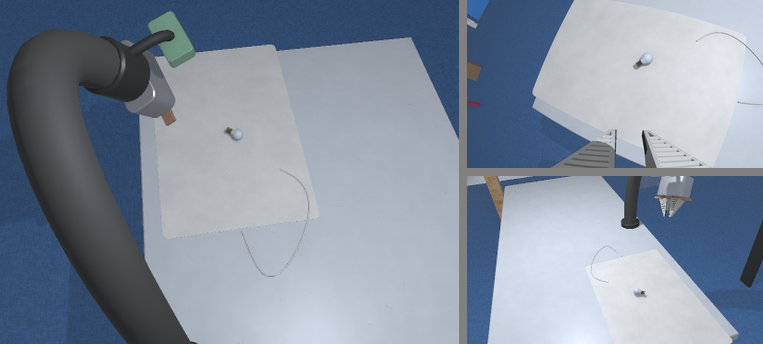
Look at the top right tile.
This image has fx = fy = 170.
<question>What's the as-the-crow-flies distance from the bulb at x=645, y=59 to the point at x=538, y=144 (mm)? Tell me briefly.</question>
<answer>About 1494 millimeters, straight-line.</answer>
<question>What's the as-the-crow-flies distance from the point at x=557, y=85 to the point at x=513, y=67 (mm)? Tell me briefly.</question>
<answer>About 1664 millimeters, straight-line.</answer>
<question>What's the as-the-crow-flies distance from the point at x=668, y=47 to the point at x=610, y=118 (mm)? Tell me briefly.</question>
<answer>About 194 millimeters, straight-line.</answer>
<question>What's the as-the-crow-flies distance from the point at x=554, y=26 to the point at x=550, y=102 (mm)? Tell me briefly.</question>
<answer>About 1479 millimeters, straight-line.</answer>
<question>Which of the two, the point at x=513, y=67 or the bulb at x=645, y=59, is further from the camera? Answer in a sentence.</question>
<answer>The point at x=513, y=67 is more distant.</answer>
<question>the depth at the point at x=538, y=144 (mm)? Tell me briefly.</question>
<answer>Maybe 1458 millimeters.</answer>
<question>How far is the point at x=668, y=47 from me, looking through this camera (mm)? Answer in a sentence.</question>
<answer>Its depth is about 355 millimeters.</answer>
